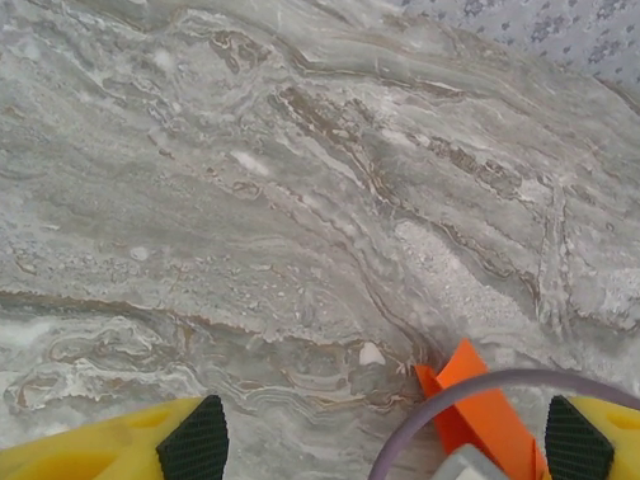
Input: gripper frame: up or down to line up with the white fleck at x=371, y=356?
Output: down
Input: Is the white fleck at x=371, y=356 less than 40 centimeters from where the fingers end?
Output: yes
